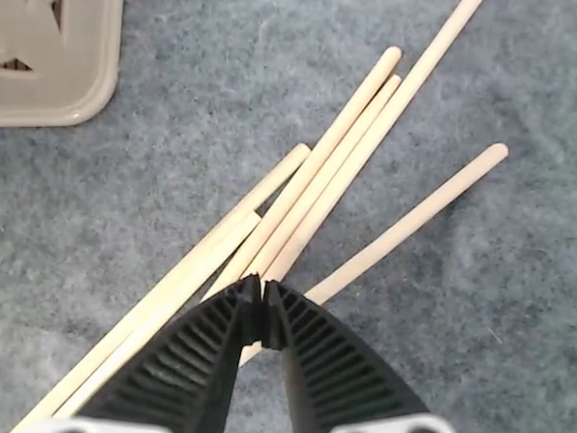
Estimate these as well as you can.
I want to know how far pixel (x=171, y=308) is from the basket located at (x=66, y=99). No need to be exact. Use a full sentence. The distance of pixel (x=171, y=308) from the basket located at (x=66, y=99) is about 8 centimeters.
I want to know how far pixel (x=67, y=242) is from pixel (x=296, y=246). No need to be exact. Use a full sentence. The distance of pixel (x=67, y=242) from pixel (x=296, y=246) is about 8 centimeters.
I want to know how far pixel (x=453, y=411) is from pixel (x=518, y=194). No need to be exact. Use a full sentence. The distance of pixel (x=453, y=411) from pixel (x=518, y=194) is about 7 centimeters.
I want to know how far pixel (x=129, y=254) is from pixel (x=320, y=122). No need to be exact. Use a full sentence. The distance of pixel (x=129, y=254) from pixel (x=320, y=122) is about 8 centimeters.
